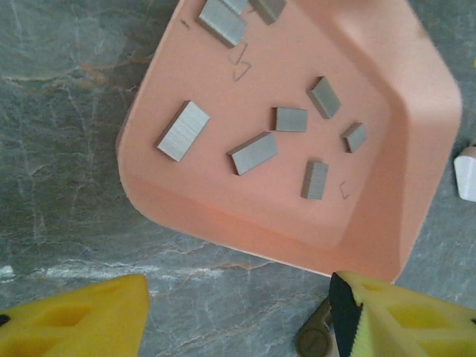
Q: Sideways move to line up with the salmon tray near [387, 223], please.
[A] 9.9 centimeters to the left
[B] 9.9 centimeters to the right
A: B
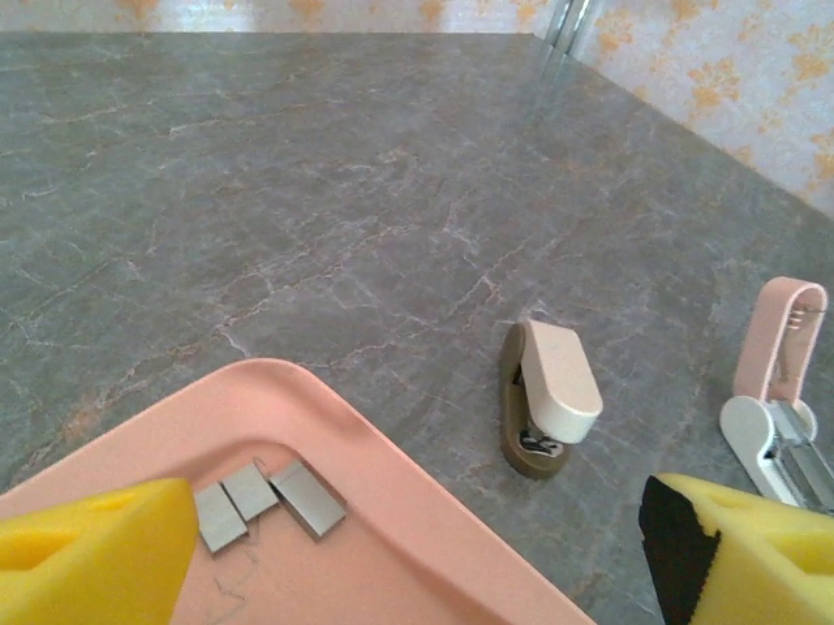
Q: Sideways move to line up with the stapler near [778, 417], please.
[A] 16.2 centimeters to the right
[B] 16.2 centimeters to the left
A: A
